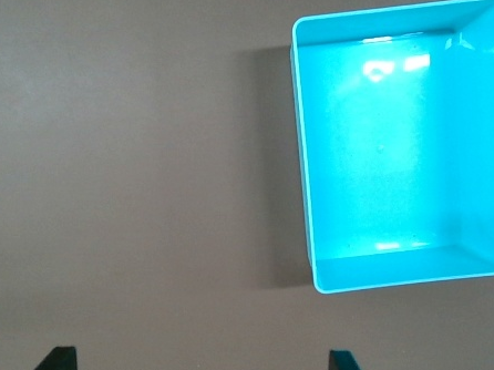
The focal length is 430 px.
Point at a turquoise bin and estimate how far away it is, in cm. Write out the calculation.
Position in the image: (482, 134)
Edge pixels: (397, 6), (423, 281)
Size in pixels = sqrt((423 - 397)**2 + (281 - 6)**2) = 276 px
True size ~ 32.1 cm
Depth = focal length * true size / size in pixels = 430 * 32.1 / 276 = 50.0 cm
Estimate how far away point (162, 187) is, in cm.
59.9
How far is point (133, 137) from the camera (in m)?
0.588
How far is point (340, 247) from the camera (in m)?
0.615
